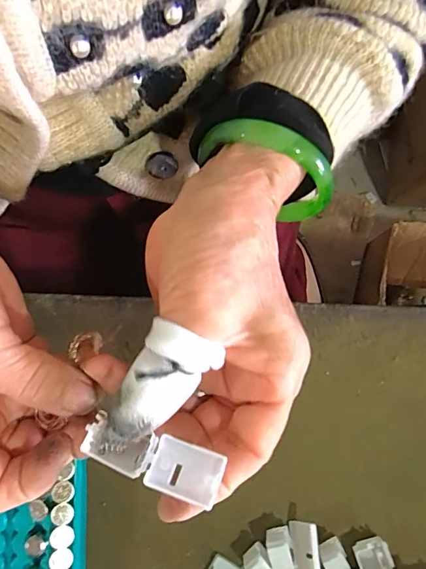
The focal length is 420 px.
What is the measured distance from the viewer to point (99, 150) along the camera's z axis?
0.233 meters

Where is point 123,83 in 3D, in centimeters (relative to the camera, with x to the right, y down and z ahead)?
(-4.7, -10.5, 21.8)

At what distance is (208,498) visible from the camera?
15.3 centimetres

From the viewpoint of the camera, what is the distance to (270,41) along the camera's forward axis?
0.774ft

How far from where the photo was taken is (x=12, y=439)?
19.0 cm

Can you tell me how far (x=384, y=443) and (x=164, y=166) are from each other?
22.4cm

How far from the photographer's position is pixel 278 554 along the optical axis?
0.227 metres

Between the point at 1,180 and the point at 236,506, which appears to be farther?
the point at 236,506

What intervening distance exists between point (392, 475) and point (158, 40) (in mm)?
266

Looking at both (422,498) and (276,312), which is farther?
(422,498)

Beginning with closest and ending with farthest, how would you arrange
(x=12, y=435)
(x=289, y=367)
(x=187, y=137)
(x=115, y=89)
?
(x=289, y=367) < (x=12, y=435) < (x=115, y=89) < (x=187, y=137)

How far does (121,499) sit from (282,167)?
0.209 m

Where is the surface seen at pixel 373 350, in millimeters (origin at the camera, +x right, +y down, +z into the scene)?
(101, 41, 263)

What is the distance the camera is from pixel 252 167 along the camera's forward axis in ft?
0.613

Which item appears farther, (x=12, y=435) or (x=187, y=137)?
(x=187, y=137)

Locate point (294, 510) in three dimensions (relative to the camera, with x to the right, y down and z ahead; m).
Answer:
(0.048, 0.134, 0.247)

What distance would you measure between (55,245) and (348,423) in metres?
0.253

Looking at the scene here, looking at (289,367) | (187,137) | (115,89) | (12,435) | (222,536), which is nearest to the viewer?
(289,367)

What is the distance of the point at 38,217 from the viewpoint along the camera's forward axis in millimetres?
328

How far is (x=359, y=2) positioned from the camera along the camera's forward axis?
8.87 inches

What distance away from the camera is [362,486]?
0.249m

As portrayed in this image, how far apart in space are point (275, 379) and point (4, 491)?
0.121 metres

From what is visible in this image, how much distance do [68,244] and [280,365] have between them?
0.784ft
